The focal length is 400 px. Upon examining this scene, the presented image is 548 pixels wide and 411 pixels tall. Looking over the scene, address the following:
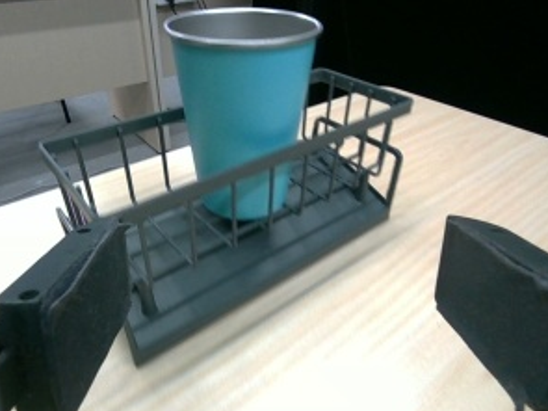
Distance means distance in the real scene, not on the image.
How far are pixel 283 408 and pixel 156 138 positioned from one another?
1689 millimetres

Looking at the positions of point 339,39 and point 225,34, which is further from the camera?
point 339,39

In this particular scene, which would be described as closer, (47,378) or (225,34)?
(47,378)

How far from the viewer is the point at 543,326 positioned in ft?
0.23

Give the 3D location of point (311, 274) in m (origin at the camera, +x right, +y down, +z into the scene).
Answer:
(0.026, 0.048, 0.286)

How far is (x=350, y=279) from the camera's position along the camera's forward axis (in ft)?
0.93

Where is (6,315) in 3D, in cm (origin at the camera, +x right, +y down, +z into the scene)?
(-4.2, 1.7, 6.0)

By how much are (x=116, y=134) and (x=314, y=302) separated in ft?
0.55

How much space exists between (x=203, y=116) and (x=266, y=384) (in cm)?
15.0

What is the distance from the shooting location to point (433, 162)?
43.0cm

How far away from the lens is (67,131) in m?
1.97

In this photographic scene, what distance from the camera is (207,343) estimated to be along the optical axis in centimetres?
23.3

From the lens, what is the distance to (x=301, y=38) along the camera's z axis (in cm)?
20.2

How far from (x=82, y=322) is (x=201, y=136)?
176mm

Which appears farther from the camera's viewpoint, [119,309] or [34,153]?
[34,153]

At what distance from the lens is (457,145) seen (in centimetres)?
46.5

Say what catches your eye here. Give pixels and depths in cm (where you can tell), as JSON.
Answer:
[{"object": "teal metal cup", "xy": [246, 101], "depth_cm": 21.1}, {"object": "dark wire basket", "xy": [322, 153]}]

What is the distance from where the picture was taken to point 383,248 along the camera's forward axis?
12.35 inches
